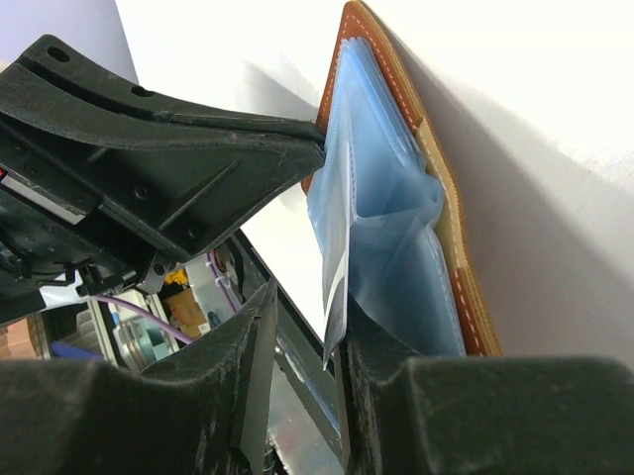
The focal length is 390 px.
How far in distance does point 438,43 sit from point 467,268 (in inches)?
2.52

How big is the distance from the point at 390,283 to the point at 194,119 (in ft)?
0.354

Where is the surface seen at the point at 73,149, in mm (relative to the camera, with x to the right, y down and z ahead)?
(-96, -35, 150)

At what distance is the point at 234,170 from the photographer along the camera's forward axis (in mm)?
166

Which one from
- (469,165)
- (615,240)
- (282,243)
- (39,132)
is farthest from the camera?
(282,243)

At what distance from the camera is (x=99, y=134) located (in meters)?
0.143

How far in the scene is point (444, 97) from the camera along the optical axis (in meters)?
0.114

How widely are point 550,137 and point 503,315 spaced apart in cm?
6.0

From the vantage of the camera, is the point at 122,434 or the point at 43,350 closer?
the point at 122,434

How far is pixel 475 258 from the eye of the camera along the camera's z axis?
0.419 ft

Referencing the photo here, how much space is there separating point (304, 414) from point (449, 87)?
1.324 ft

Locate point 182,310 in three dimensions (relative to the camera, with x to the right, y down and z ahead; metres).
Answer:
(-0.888, 0.458, 2.516)

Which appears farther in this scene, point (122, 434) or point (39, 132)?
point (39, 132)

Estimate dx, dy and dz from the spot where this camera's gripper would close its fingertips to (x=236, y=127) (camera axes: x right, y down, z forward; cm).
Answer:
(-2.9, -6.7, 1.4)

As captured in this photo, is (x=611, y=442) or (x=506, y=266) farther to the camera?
(x=506, y=266)

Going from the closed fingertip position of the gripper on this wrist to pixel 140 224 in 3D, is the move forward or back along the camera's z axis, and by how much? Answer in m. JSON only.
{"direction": "forward", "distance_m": 0.019}

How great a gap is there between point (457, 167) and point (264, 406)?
0.091 metres

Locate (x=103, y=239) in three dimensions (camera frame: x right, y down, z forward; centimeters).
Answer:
(-9.5, 0.0, 16.9)

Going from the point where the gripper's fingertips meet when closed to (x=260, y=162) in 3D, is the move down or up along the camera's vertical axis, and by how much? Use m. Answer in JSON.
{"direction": "up", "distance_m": 0.052}

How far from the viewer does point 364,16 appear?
125 millimetres

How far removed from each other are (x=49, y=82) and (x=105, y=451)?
0.156 metres

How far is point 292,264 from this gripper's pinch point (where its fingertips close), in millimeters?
136

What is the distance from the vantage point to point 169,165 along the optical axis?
16.3 centimetres

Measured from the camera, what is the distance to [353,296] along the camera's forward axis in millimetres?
128

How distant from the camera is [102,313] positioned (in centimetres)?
243.1

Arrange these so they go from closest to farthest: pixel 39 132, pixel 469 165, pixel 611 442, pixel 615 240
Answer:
1. pixel 611 442
2. pixel 615 240
3. pixel 469 165
4. pixel 39 132

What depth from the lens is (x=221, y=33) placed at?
0.237 metres
